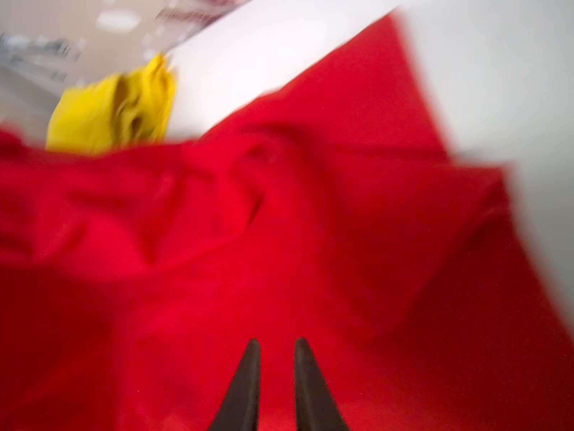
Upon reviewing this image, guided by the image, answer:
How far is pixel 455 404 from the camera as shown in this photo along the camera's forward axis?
12.7 centimetres

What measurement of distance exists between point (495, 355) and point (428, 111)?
0.458ft

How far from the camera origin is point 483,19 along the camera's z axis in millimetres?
169

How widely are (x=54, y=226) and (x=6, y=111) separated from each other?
0.487 metres

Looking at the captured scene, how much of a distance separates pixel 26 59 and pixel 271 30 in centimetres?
48.9

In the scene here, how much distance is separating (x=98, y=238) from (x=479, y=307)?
0.263m

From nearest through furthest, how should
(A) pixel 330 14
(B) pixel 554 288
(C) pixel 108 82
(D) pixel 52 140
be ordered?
(B) pixel 554 288 < (A) pixel 330 14 < (C) pixel 108 82 < (D) pixel 52 140

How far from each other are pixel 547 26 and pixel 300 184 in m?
0.174

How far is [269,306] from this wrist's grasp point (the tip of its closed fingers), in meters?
0.086

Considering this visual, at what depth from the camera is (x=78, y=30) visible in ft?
1.222

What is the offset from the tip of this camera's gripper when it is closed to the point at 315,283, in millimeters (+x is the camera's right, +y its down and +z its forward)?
(25, -5, 75)

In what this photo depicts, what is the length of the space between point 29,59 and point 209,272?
55.3cm

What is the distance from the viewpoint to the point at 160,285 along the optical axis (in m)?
0.207

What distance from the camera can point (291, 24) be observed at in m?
0.252

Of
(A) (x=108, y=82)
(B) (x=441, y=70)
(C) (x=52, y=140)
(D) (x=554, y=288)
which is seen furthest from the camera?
(C) (x=52, y=140)

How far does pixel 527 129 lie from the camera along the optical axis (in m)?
0.144

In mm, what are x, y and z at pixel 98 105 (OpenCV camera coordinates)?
(-262, -143, 321)

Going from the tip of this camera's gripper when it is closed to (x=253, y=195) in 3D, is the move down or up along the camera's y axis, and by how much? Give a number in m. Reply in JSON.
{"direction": "up", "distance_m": 0.065}

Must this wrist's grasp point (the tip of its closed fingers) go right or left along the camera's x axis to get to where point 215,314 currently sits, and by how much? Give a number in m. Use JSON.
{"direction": "left", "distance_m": 0.052}

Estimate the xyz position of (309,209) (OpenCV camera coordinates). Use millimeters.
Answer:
(16, -4, 180)

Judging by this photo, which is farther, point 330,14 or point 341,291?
point 330,14

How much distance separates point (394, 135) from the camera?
175 mm

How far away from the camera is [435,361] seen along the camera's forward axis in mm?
134

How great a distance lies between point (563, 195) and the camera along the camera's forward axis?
5.15 inches

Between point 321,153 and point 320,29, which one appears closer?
point 321,153

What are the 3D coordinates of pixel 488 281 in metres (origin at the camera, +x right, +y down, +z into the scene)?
(0.108, 0.033, 0.135)

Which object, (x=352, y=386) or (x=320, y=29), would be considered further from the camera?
(x=320, y=29)
